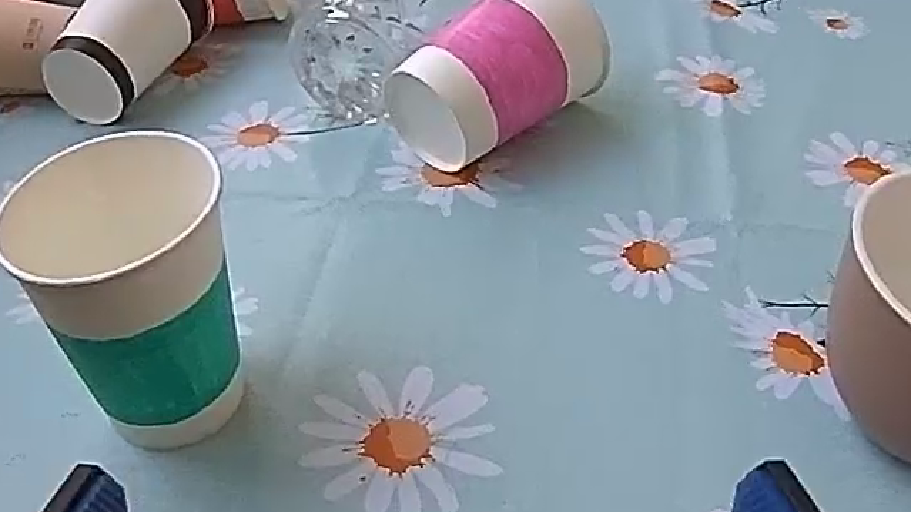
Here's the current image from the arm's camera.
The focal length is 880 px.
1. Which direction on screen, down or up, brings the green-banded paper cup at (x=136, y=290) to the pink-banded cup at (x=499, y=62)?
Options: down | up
up
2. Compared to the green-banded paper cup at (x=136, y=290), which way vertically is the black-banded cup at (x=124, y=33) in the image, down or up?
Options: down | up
up
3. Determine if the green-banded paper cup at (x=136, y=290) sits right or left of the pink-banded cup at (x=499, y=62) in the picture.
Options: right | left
left
